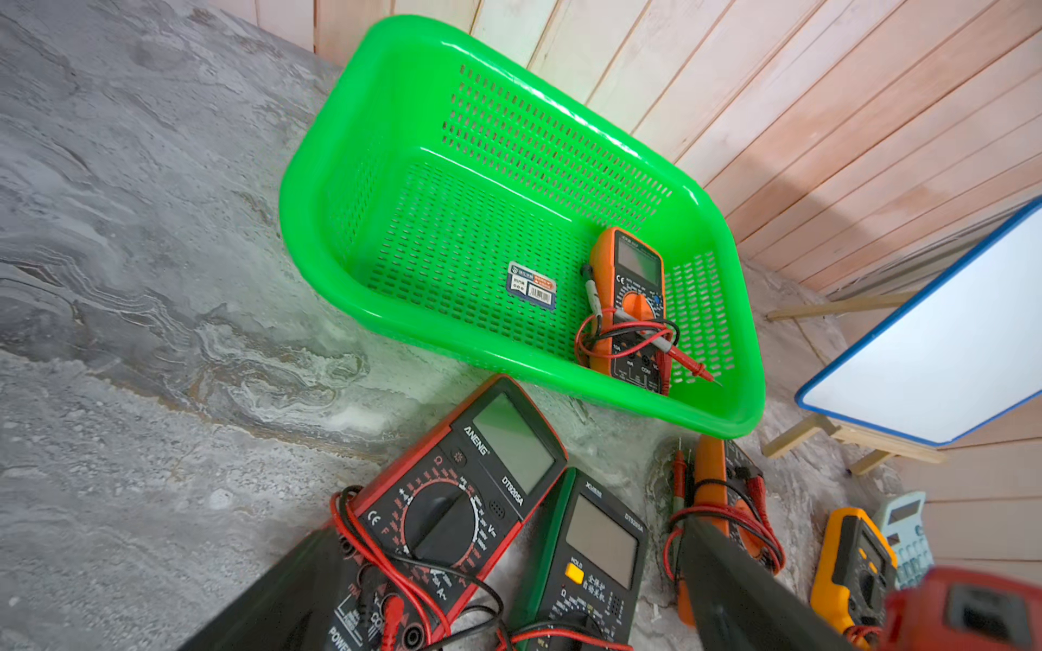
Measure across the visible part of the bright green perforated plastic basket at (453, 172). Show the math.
Physical span ≈ 37.1 cm
Edges: (315, 120), (764, 385)
Span in pixels = sqrt((764 - 315)^2 + (385 - 120)^2) = 521 px
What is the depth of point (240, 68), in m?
0.313
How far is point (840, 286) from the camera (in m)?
0.676
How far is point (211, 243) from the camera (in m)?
0.251
